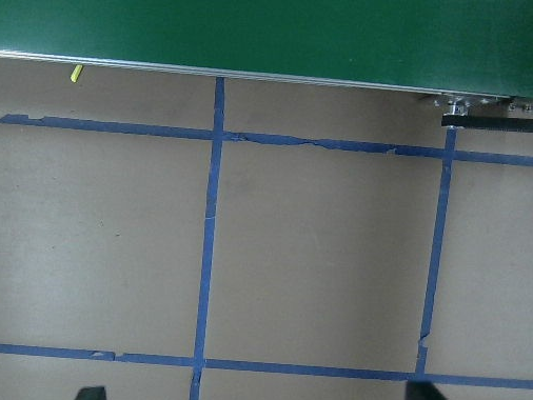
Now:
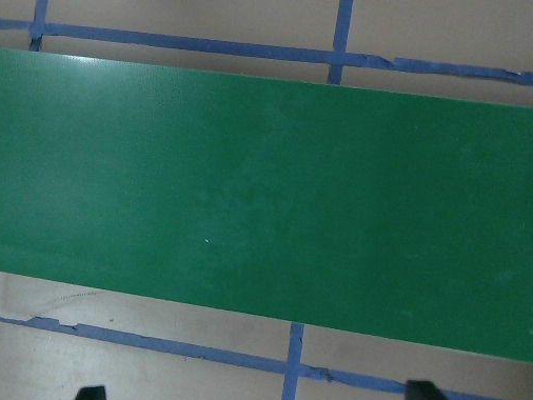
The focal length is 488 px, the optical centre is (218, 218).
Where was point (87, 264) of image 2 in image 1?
[53, 38]
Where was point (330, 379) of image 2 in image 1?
[246, 140]
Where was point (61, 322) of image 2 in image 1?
[30, 117]
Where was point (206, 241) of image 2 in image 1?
[145, 14]
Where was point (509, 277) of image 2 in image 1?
[359, 25]
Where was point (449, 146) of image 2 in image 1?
out of view
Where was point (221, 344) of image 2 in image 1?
[162, 121]
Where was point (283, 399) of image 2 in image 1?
[212, 159]
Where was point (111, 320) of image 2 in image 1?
[71, 111]
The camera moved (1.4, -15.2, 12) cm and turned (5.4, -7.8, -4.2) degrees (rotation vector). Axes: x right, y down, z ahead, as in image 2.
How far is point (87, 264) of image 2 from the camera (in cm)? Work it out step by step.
In image 1: (53, 38)
Lens distortion: small
Corrected for the turn = (53, 38) rotated by (-5.4, 7.8, 4.2) degrees = (139, 85)
Shift in y = 85 - 264 = -179 px
Pixels from centre = 85 - 218 = -133 px
Depth = (focal length * move down - pixels from centre * move ahead) / shift = (488 * (-15.2) - (-133) * 12) / (-179) = (-7417.6 - (-1596)) / (-179) = -5821.6 / (-179) = 32.5 cm
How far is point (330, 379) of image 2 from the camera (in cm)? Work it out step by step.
In image 1: (246, 140)
Lens distortion: small
Corrected for the turn = (246, 140) rotated by (-5.4, 7.8, 4.2) degrees = (317, 190)
Shift in y = 190 - 379 = -189 px
Pixels from centre = 190 - 218 = -28 px
Depth = (focal length * move down - pixels from centre * move ahead) / shift = (488 * (-15.2) - (-28) * 12) / (-189) = (-7417.6 - (-336)) / (-189) = -7081.6 / (-189) = 37.5 cm
